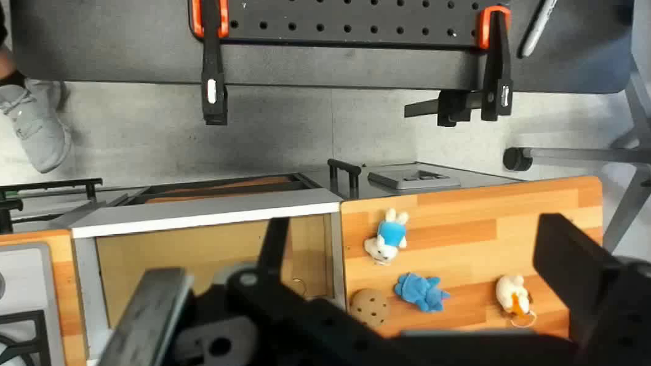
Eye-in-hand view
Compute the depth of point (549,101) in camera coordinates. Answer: 129.6 centimeters
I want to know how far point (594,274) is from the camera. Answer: 12.4 centimeters
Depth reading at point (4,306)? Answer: 53.0 centimeters
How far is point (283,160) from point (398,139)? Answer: 31.7 centimeters
